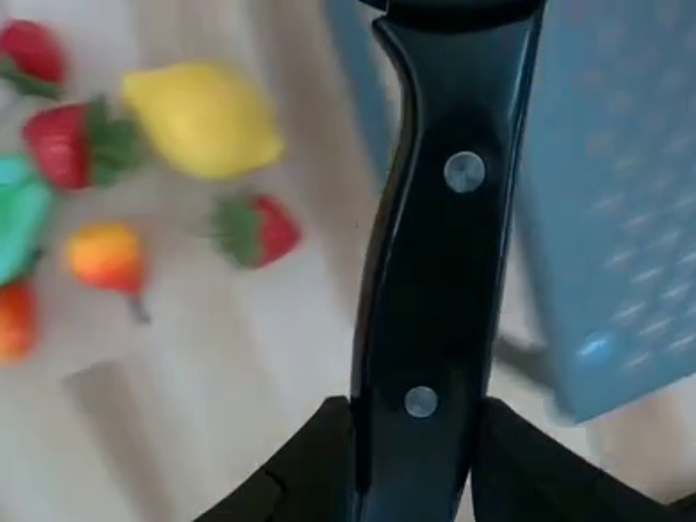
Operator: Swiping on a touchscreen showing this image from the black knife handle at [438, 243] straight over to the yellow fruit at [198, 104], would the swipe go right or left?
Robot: left
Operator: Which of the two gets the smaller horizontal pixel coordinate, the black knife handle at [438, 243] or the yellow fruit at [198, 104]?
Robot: the yellow fruit
